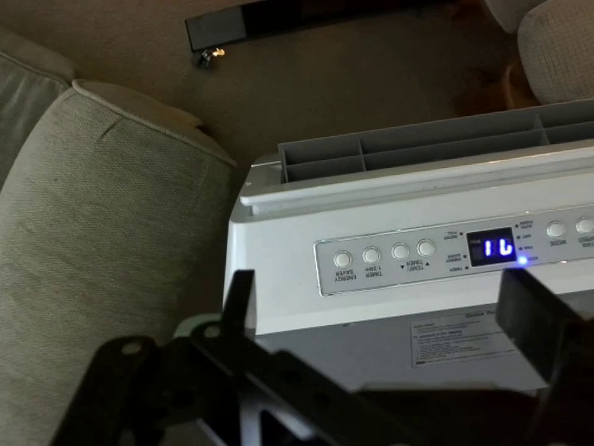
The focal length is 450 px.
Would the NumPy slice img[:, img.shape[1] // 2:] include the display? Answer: yes
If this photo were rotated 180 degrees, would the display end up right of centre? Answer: no
